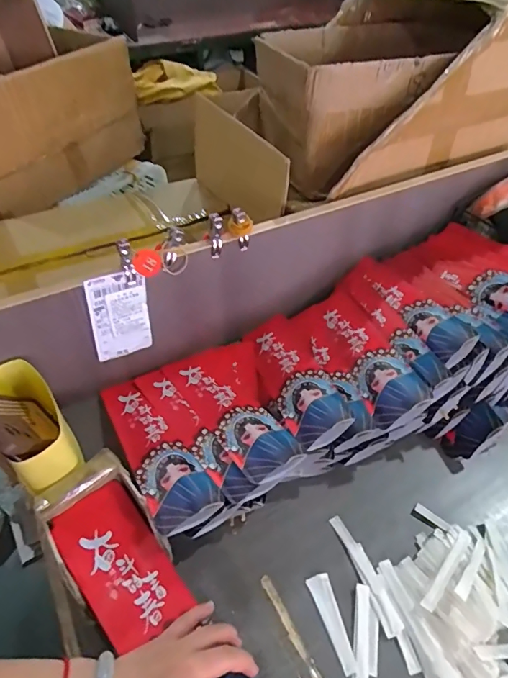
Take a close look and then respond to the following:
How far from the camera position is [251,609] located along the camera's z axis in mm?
478

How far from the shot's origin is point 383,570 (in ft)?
1.633

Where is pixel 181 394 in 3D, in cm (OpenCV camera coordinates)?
(-10.3, 7.9, 63.8)

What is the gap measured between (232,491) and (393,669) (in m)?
0.233

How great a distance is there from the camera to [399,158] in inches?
28.85

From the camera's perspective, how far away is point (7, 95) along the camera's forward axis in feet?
2.583

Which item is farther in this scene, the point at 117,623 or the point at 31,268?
the point at 31,268

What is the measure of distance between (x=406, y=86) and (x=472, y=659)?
2.517ft

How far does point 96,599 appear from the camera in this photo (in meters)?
0.452

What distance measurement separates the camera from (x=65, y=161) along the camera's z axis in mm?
998

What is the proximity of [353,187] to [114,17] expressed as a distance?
202.7 centimetres

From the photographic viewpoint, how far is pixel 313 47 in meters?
0.879

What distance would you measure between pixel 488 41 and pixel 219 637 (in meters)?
0.872

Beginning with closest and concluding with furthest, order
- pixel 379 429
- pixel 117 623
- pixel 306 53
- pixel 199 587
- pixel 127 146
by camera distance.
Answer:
pixel 117 623 < pixel 199 587 < pixel 379 429 < pixel 306 53 < pixel 127 146

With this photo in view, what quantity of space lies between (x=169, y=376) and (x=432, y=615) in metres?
0.445

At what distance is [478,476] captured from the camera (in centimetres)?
59.9

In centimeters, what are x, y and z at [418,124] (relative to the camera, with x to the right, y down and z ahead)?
(25.8, -33.7, 69.9)

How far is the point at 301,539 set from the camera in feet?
1.739

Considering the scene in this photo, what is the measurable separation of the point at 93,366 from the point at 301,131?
50.2 centimetres

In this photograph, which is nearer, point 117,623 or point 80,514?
point 117,623

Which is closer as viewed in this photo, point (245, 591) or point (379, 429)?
point (245, 591)

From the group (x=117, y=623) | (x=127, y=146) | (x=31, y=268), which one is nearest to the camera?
(x=117, y=623)

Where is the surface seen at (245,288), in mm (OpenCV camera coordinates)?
(-13, -76, 666)
